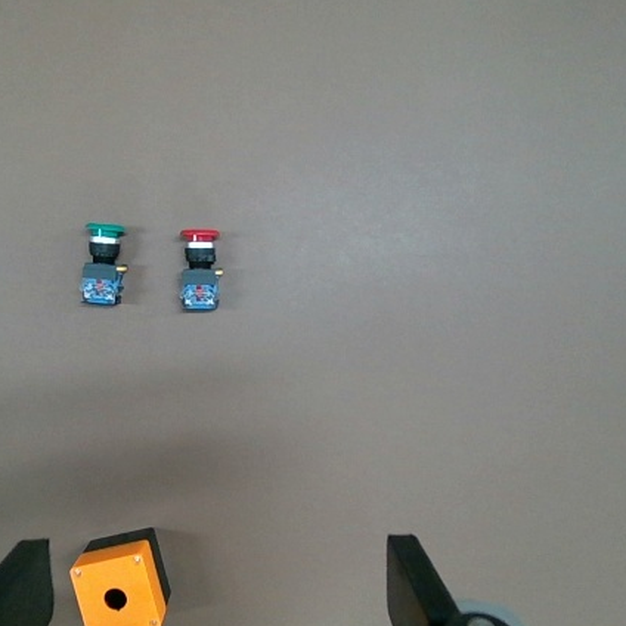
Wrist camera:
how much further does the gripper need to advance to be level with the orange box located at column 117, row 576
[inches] 14.1 inches forward.
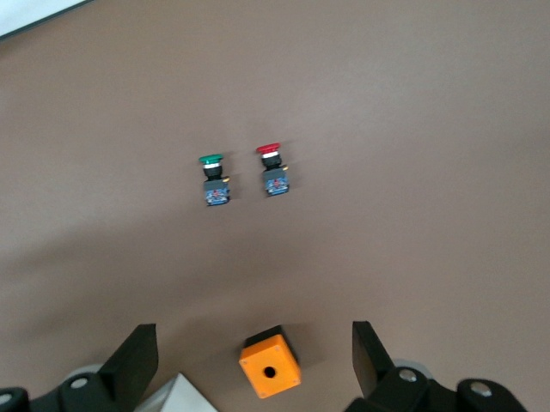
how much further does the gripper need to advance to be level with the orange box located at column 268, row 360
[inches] 13.6 inches forward.
